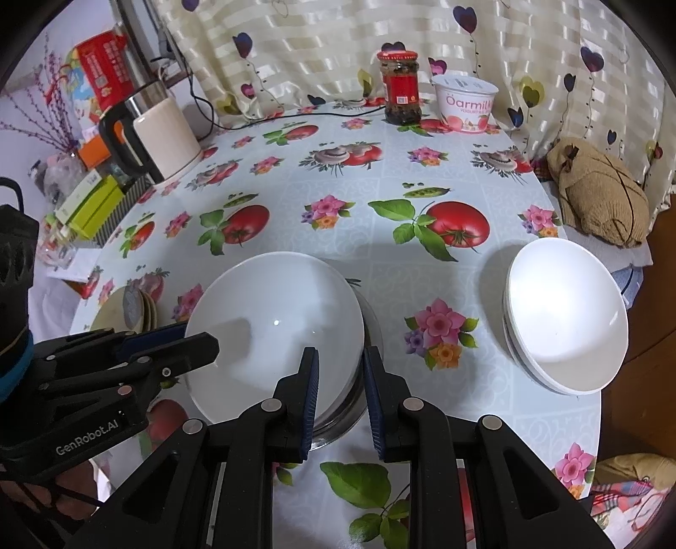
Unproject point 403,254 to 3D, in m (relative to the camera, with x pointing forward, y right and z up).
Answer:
(0.229, 0.060, 0.029)

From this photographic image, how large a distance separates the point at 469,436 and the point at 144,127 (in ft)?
2.015

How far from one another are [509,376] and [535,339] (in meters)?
0.035

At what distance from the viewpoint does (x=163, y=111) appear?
341 mm

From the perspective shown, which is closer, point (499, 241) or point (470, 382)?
point (470, 382)

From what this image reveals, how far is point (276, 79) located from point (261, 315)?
1.747ft

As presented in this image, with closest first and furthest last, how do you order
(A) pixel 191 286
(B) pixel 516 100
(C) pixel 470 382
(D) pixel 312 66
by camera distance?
(C) pixel 470 382, (A) pixel 191 286, (B) pixel 516 100, (D) pixel 312 66

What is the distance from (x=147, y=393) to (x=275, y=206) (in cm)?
26.6

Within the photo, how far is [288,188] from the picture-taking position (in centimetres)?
31.9

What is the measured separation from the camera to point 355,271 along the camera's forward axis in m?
0.230

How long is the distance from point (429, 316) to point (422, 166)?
21.0cm

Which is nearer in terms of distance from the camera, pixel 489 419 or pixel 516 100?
pixel 489 419

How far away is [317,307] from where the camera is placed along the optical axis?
16.5cm

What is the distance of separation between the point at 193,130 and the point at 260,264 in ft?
2.194

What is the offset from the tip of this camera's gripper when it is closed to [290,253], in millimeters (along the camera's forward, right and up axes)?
(28, -30, 57)

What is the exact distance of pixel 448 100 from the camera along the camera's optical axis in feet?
0.992

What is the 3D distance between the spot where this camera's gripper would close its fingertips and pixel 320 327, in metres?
0.040

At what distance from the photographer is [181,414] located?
0.186 metres

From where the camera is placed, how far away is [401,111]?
1.145 feet

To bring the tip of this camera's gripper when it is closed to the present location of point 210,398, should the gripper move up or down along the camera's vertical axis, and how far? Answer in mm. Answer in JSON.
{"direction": "down", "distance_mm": 29}

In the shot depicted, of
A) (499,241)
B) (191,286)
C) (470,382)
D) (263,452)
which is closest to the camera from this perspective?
(263,452)

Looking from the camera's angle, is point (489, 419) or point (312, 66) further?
point (312, 66)

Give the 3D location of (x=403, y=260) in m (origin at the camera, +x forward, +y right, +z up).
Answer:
(0.226, 0.059, 0.024)

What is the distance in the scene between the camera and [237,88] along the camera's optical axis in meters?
0.465

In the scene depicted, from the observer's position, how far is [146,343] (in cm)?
12.8

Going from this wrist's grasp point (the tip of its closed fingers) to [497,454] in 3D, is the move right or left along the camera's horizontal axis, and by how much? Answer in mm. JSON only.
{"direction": "right", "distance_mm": 44}

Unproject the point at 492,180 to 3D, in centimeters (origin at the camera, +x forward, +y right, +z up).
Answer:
(26.3, 19.4, 13.4)
